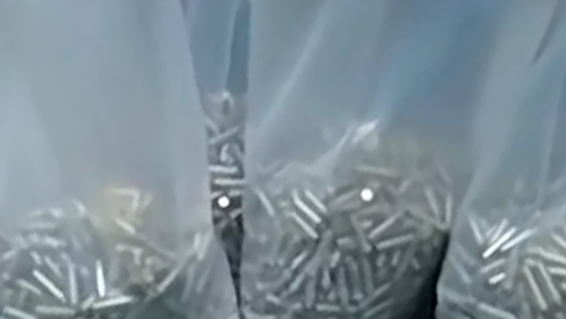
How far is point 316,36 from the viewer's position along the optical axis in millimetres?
551

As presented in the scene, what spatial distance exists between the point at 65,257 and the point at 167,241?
52 millimetres

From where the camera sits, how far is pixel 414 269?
0.559 m

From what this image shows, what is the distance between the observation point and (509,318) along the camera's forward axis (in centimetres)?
50.7

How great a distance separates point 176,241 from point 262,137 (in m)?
0.081

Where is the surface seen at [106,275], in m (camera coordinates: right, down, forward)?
(-0.081, 0.053, 0.504)

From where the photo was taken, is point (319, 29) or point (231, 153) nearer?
point (319, 29)

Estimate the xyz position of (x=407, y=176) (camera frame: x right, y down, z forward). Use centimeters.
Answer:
(6.4, 0.9, 57.5)

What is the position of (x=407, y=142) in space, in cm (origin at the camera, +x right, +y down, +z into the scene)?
(6.5, -0.9, 58.0)

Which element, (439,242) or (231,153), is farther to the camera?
(231,153)

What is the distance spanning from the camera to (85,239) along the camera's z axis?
0.528 metres

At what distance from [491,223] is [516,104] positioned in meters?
0.057

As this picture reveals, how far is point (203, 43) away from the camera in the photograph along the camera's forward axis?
25.58 inches

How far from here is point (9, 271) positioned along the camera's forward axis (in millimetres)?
516

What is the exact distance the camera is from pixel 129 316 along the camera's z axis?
19.96 inches

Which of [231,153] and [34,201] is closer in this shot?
[34,201]

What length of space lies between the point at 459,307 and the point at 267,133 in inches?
5.45

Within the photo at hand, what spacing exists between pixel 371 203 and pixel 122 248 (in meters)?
0.126

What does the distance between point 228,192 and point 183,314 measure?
0.404ft

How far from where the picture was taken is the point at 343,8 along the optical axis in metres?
0.545

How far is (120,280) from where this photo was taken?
50.4 centimetres
